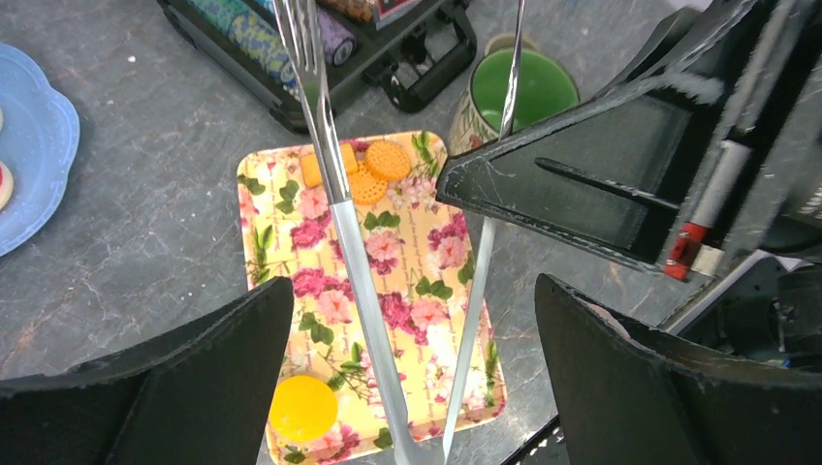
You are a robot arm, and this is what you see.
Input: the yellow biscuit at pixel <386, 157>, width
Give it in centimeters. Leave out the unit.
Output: 4.8
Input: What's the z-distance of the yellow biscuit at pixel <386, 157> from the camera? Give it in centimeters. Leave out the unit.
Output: 42.6
